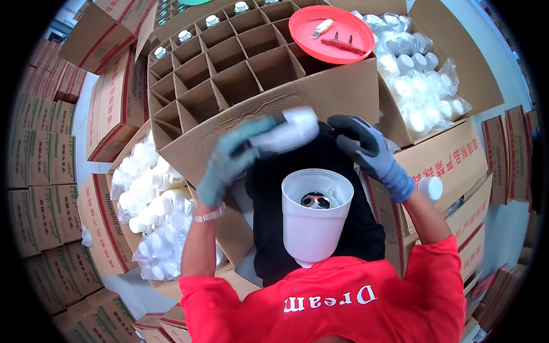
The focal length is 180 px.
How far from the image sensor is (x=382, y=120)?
58.2 cm

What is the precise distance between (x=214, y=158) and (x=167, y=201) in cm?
52.0

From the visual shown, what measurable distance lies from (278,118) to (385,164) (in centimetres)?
18.1

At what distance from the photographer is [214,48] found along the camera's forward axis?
413mm

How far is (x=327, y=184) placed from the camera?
1.120 feet

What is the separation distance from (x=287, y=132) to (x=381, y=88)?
51.1 cm

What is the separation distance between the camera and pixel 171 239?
576 millimetres

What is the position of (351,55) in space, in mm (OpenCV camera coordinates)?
(206, -311, 367)

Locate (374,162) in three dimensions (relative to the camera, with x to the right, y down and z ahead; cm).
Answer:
(15.1, -1.3, 23.6)

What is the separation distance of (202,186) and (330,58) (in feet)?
1.327

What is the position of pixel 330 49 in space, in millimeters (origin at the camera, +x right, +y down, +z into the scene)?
(149, -326, 375)

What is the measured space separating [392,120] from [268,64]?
468 millimetres

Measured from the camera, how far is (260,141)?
10.17 inches

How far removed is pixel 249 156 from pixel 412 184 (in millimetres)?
270

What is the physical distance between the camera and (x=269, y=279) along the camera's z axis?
436mm

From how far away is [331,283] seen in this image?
0.983ft

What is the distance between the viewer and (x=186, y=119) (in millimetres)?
442

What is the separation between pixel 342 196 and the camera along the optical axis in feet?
1.108
